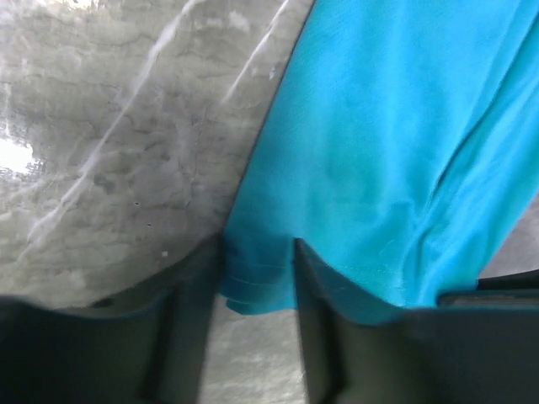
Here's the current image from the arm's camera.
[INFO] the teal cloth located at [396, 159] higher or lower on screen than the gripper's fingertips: higher
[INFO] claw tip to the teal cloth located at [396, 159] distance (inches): 3
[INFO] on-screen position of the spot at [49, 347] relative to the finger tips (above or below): below
